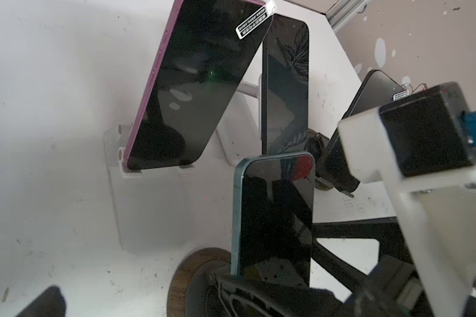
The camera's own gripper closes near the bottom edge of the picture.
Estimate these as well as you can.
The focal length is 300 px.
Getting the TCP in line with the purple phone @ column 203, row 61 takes 0.1 cm to the left and 3.4 cm up.
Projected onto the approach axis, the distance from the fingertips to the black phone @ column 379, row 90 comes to 29.7 cm.
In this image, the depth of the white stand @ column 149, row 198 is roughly 27.9 cm.
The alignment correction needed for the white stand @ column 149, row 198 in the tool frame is 5.2 cm to the left and 9.3 cm down.
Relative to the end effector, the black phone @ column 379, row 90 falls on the right.
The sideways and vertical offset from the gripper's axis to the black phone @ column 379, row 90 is 22.0 cm to the right and 4.7 cm down.
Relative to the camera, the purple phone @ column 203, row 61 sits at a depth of 20.0 cm.
